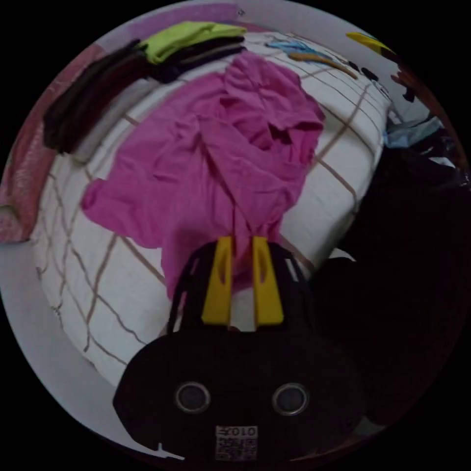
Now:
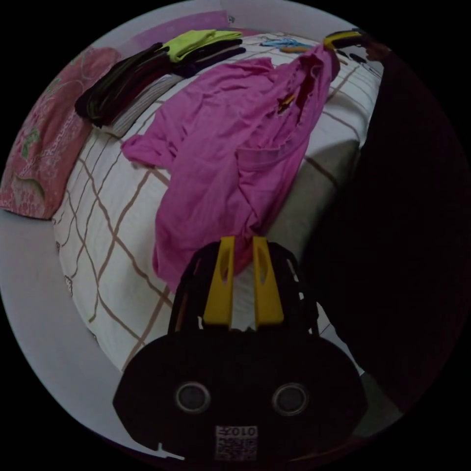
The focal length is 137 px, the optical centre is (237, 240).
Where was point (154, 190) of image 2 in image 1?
[125, 259]
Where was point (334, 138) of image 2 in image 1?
[328, 209]
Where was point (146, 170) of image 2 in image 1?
[113, 233]
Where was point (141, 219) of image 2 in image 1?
[118, 286]
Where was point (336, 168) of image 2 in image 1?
[319, 251]
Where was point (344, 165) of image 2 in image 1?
[328, 245]
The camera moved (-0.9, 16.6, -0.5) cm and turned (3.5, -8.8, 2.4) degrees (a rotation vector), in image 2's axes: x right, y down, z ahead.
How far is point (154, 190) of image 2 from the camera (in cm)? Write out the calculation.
In image 1: (125, 259)
Lens distortion: too large to triangulate
Depth by eye ≈ 24.7 cm
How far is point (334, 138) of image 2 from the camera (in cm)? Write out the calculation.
In image 1: (328, 209)
Lens distortion: too large to triangulate
Depth by eye ≈ 19.9 cm
